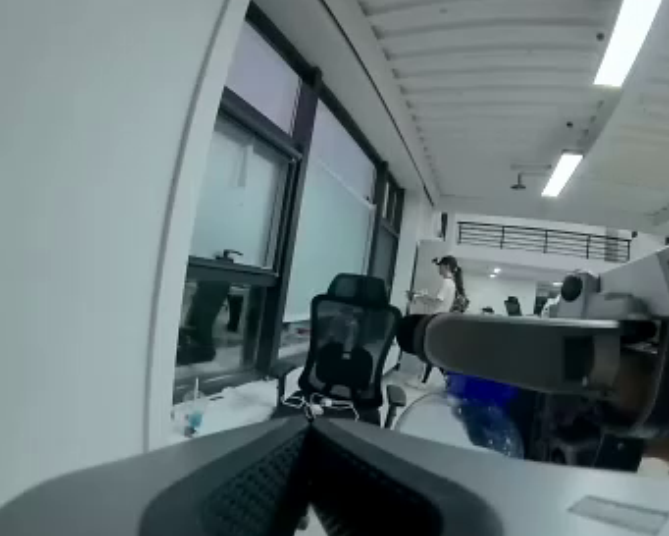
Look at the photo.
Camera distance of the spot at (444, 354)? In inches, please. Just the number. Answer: 5.0
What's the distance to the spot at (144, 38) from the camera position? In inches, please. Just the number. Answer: 25.4
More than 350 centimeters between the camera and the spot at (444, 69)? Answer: no
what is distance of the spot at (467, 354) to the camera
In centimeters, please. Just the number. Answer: 12.2
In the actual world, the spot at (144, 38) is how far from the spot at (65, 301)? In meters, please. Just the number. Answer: 0.789
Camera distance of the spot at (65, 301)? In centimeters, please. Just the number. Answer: 57.1
